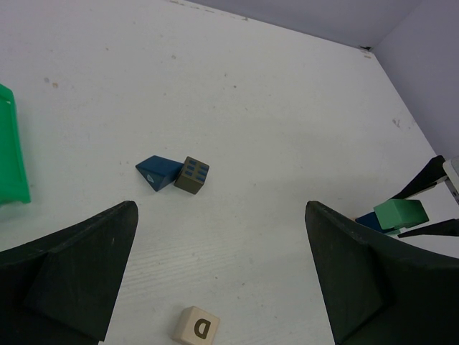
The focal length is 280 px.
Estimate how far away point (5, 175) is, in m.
0.23
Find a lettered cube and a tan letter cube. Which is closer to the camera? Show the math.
Lettered cube: at (190, 180), depth ≈ 32.1 cm
Tan letter cube: at (196, 327), depth ≈ 24.9 cm
Comparison: 24.9 < 32.1
Closer to the camera: tan letter cube
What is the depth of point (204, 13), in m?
0.54
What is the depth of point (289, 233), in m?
0.39
